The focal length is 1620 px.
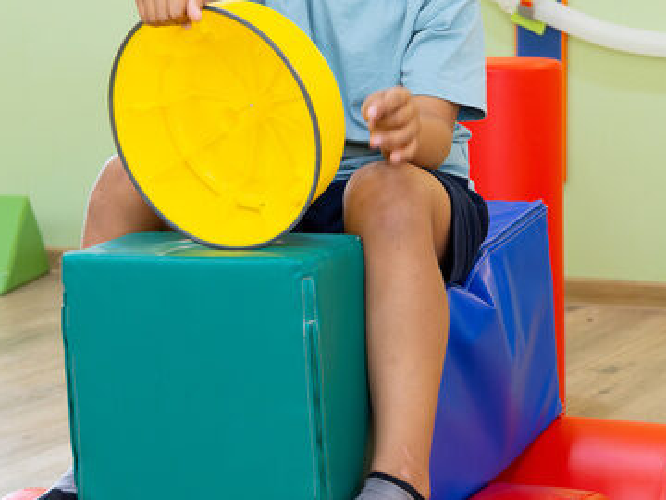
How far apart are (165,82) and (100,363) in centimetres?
27

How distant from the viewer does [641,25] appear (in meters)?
3.44

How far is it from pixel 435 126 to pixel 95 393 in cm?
42

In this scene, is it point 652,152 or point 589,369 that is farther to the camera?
point 652,152

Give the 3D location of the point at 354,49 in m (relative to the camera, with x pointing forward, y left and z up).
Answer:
(1.68, -0.02, 0.21)

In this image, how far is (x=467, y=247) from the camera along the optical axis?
1.66 metres

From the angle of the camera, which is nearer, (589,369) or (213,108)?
(213,108)

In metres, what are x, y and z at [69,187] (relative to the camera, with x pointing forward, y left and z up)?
(4.01, 0.66, 0.15)

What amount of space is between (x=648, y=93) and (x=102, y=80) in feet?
4.38

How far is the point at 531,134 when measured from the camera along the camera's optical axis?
7.63 ft

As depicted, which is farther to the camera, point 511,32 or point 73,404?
point 511,32

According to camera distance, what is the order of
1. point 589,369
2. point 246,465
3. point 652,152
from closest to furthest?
point 246,465, point 589,369, point 652,152

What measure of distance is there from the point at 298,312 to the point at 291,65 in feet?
0.70

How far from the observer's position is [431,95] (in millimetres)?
1630

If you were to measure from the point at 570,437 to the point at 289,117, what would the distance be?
60 cm

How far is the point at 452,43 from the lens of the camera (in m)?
1.65

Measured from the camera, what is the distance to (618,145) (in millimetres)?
3499

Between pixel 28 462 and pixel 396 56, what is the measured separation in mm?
877

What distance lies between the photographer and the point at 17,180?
4.07 meters

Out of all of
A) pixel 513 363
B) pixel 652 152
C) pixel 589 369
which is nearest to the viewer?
pixel 513 363

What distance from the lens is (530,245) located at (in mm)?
1860

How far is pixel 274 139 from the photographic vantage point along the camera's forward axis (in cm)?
149

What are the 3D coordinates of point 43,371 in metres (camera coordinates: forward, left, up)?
(2.83, 0.51, -0.21)
